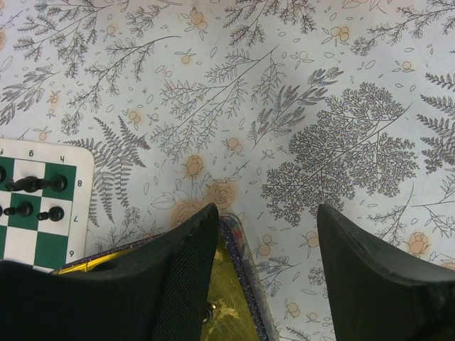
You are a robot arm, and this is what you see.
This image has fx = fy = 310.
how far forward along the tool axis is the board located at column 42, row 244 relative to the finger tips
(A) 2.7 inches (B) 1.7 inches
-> A
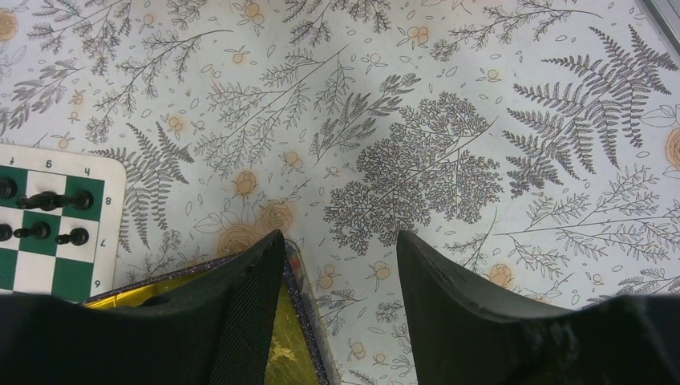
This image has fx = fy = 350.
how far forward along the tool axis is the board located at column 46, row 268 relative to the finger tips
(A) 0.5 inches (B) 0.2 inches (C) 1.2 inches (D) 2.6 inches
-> D
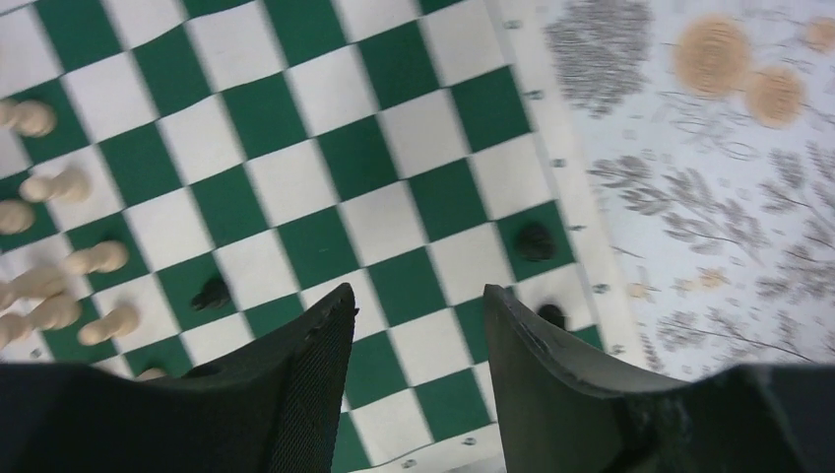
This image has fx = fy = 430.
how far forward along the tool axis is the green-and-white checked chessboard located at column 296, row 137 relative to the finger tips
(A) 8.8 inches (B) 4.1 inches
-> B
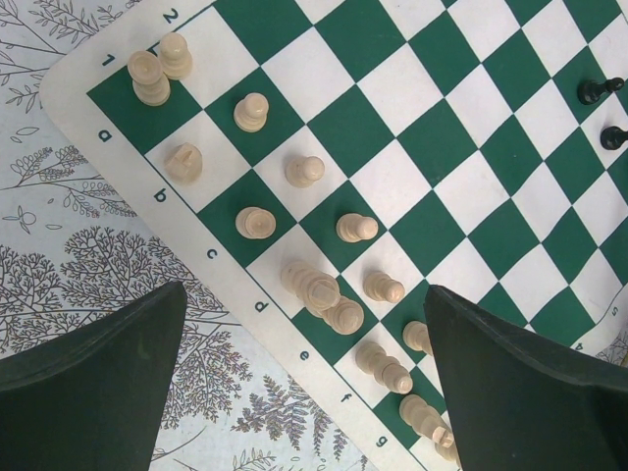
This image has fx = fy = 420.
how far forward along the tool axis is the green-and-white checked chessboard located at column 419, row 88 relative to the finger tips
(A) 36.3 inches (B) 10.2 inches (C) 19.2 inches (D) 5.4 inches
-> D
